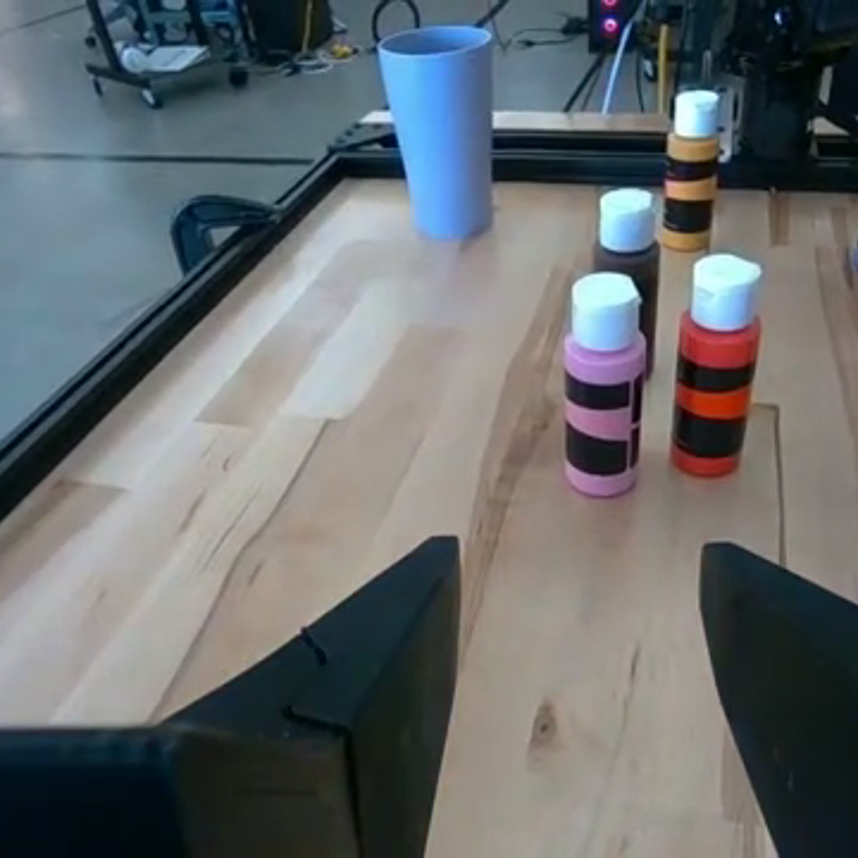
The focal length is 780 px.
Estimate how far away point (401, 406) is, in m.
0.42
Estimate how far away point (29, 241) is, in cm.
262.7
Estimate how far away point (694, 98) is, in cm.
48.3
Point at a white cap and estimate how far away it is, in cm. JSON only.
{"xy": [725, 277], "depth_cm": 30.7}
